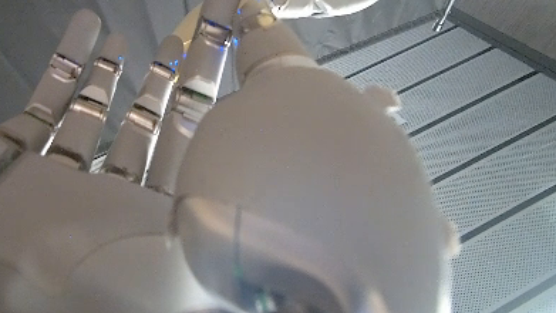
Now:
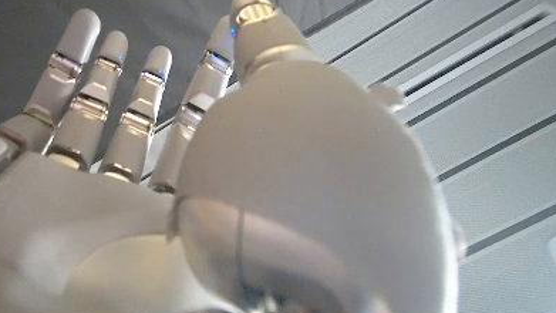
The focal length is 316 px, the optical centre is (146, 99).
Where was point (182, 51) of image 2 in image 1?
hidden
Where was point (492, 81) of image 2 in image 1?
hidden
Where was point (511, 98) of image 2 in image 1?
hidden
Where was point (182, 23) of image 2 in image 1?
hidden
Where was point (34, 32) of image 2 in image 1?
out of view
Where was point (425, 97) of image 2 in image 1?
hidden
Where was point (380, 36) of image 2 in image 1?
hidden
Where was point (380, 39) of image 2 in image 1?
hidden
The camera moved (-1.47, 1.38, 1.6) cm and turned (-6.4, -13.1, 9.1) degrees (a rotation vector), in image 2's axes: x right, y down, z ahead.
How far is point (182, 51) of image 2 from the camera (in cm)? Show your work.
In image 1: hidden, so can't triangulate
Depth ~ 70.9 cm
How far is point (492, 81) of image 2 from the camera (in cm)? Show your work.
In image 1: hidden, so can't triangulate
Depth ~ 83.0 cm
